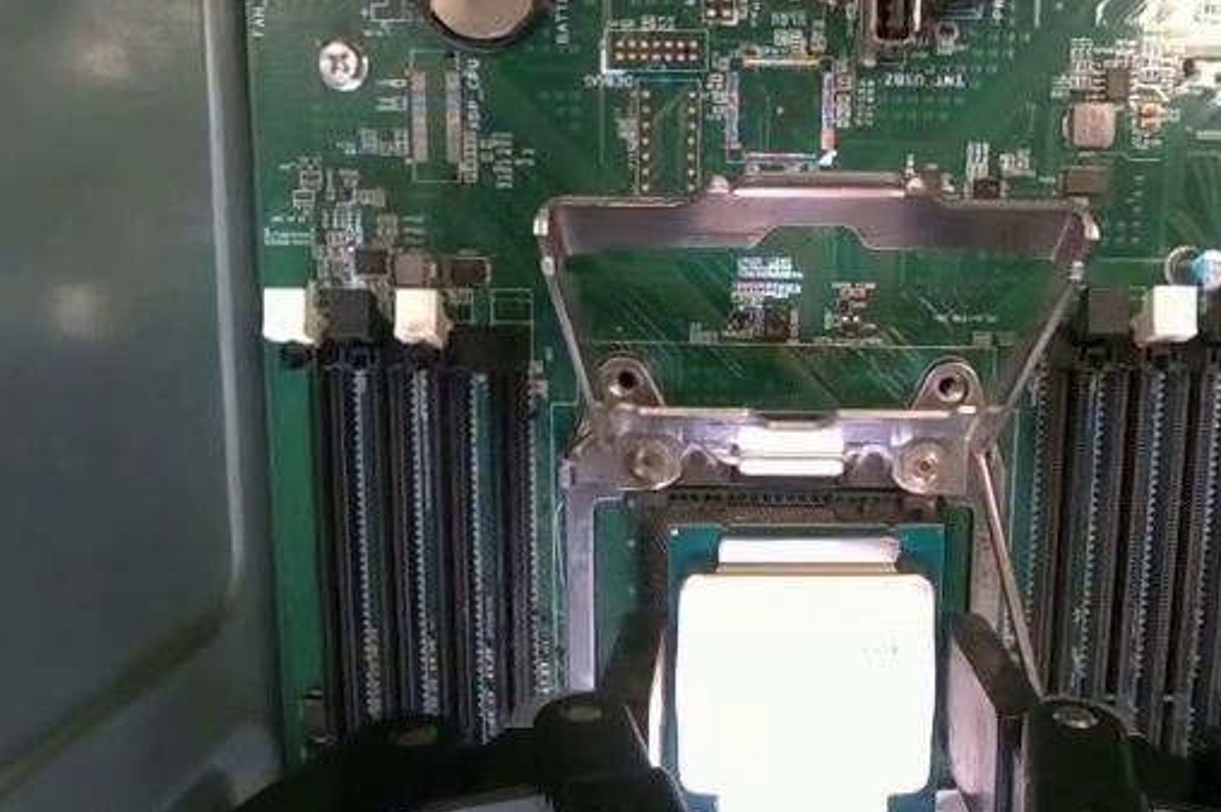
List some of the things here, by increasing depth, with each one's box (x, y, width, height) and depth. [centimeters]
- black chip: [1060, 166, 48, 31], 15.5 cm
- silver screw: [317, 38, 51, 56], 15.5 cm
- black memory slot: [1137, 365, 55, 380], 15.6 cm
- black memory slot: [1108, 368, 55, 346], 15.7 cm
- silver screw: [901, 442, 44, 48], 15.7 cm
- silver screw: [625, 440, 53, 48], 15.7 cm
- metal CPU socket bracket: [536, 173, 562, 514], 15.8 cm
- black chip: [440, 257, 50, 31], 15.9 cm
- black chip: [353, 247, 36, 29], 16.0 cm
- black memory slot: [1082, 365, 50, 336], 16.2 cm
- black memory slot: [433, 370, 50, 368], 16.6 cm

